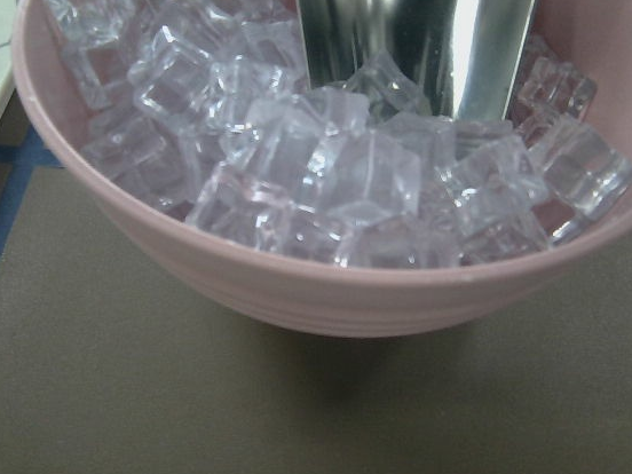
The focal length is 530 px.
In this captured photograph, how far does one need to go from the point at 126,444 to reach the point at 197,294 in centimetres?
6.0

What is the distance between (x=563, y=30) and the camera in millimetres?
205

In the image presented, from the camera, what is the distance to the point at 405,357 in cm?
21.0

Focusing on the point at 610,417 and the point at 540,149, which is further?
the point at 610,417

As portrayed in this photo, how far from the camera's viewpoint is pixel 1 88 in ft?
0.813

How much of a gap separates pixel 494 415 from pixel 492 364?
0.064ft

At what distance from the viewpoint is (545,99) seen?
0.646ft

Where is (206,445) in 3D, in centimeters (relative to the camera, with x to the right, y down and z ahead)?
(-3.9, 7.4, 19.0)

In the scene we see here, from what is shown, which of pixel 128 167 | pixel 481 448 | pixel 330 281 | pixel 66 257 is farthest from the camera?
pixel 66 257

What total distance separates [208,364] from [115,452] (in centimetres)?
4.3

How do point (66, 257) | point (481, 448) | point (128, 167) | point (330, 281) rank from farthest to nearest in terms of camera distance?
1. point (66, 257)
2. point (481, 448)
3. point (128, 167)
4. point (330, 281)

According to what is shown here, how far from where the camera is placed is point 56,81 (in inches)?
5.97

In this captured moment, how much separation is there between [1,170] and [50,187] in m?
0.025

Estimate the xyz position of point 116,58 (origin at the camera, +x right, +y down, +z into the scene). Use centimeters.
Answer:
(-6.5, -5.8, 17.3)

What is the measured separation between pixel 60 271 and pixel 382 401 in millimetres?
139

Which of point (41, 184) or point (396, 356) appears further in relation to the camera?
point (41, 184)

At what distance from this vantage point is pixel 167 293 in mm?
216

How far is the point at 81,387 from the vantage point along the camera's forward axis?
197 mm

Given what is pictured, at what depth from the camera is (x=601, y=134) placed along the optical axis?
190mm

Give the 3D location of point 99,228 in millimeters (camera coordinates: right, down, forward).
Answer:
(-92, -4, 228)

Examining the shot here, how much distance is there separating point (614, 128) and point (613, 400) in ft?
0.345

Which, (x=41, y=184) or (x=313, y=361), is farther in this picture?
(x=41, y=184)

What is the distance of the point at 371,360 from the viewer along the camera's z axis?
0.209 meters
